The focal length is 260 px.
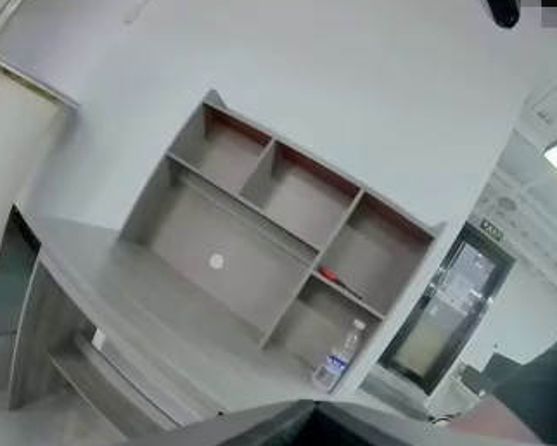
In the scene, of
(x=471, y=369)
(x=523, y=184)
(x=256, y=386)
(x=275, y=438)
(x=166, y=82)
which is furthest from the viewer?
(x=471, y=369)

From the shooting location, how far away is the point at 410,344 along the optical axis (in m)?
3.03

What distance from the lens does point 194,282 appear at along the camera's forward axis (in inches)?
35.39

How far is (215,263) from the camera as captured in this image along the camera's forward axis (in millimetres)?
893

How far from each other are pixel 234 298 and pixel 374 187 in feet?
1.97

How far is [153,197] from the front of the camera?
0.91 metres

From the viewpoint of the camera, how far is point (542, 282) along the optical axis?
8.418ft

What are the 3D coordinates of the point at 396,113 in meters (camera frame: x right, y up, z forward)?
(0.410, 0.409, 0.874)

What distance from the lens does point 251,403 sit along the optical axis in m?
0.42

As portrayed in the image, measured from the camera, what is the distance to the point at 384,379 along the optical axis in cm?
296.8

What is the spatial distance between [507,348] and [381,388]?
194.7 centimetres

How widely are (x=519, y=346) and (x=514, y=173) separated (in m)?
2.52

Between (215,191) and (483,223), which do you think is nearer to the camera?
(215,191)

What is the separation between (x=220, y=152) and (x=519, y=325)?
420.8 cm

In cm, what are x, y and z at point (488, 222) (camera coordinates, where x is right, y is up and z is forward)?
(246.7, 11.6, 255.1)

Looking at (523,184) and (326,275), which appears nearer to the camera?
(326,275)

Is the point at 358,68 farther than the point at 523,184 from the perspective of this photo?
No

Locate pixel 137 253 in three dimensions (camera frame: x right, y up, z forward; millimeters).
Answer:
(-473, -87, 834)

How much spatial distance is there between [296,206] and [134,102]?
92.9 centimetres

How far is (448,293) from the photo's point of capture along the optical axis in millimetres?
3032

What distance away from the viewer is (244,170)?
934 mm

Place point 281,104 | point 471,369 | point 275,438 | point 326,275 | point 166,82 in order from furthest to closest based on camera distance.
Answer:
1. point 471,369
2. point 166,82
3. point 281,104
4. point 326,275
5. point 275,438

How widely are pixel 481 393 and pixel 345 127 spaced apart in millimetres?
3119
